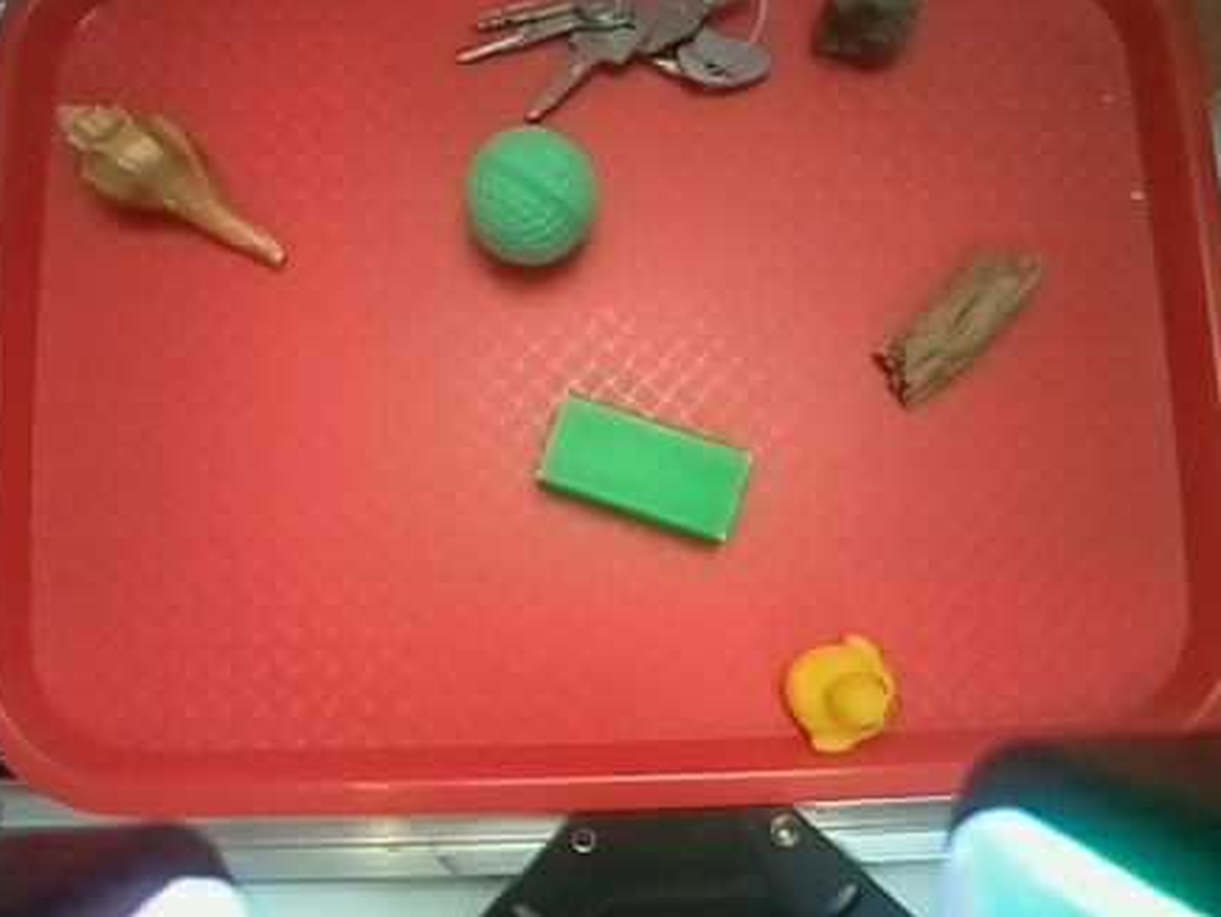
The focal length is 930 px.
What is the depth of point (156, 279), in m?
0.30
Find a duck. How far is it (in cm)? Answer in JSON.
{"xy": [842, 690], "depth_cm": 27.5}
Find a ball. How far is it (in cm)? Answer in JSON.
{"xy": [527, 195], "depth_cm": 26.4}
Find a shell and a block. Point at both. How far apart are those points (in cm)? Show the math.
Shell: pixel (167, 172), depth ≈ 27.9 cm
Block: pixel (645, 465), depth ≈ 28.0 cm
Difference in the image plane ≈ 17.4 cm
Depth difference = 28.0 − 27.9 = 0.1 cm
Distance = √(difference in the image plane² + depth difference²) = √(17.4² + 0.1²) = 17.4 cm
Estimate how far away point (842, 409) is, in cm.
29.7
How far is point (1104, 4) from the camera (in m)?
0.31
